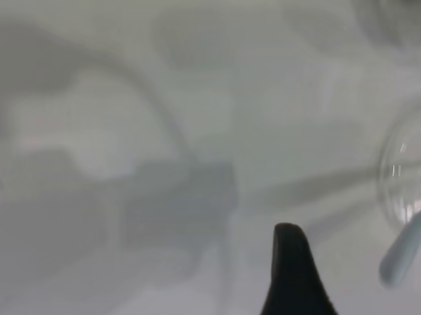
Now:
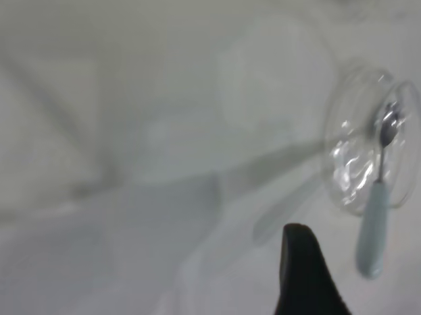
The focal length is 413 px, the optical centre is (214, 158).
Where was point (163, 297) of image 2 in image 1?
[214, 285]
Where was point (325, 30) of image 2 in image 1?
[384, 67]
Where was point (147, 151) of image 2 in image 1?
[206, 168]
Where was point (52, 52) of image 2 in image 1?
[140, 96]
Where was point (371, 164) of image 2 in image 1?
out of view
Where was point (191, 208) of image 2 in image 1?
[242, 216]
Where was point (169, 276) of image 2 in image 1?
[221, 269]
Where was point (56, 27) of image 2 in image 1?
[144, 78]
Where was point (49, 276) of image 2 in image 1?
[128, 252]
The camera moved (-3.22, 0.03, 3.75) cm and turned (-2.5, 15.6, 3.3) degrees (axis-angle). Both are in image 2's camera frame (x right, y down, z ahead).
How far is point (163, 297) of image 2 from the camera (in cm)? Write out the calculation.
Match in image 1: (214, 285)
Lens distortion: small
With the camera's turn undone = (214, 285) rotated by (2.5, -15.6, -3.3) degrees = (107, 273)
Shift in x = 107 − 163 = -56 px
Pixels from centre = 107 − 214 = -107 px
Depth = (focal length × move right − pixels from centre × move ahead) ÷ shift = (413 × (-3.22) − (-107) × 3.75) ÷ (-56) = (-1329.86 − (-401.25)) ÷ (-56) = -928.61 ÷ (-56) = 16.6 cm
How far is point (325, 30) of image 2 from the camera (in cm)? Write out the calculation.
Match in image 1: (384, 67)
Lens distortion: small
With the camera's turn undone = (384, 67) rotated by (2.5, -15.6, -3.3) degrees = (259, 49)
Shift in x = 259 − 325 = -66 px
Pixels from centre = 259 − 214 = 45 px
Depth = (focal length × move right − pixels from centre × move ahead) ÷ shift = (413 × (-3.22) − 45 × 3.75) ÷ (-66) = (-1329.86 − 168.75) ÷ (-66) = -1498.61 ÷ (-66) = 22.7 cm
